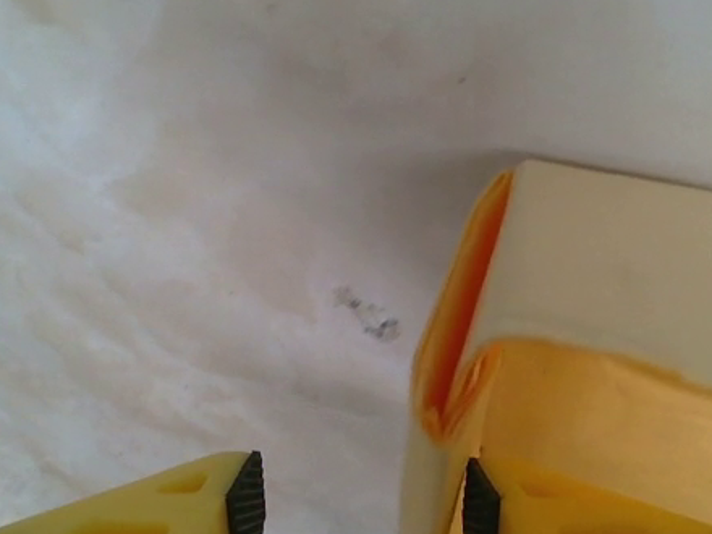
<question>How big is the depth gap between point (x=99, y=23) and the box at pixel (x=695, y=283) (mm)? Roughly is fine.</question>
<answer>20 mm, approximately.</answer>
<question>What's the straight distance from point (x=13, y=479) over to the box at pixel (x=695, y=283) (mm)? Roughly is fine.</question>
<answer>It's about 236 mm.</answer>
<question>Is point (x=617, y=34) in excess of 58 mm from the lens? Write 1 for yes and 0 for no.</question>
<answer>1</answer>
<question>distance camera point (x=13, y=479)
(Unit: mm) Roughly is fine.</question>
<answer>The depth is 229 mm.</answer>
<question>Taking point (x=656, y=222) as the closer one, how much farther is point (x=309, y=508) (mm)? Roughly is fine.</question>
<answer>Around 87 mm deeper.</answer>
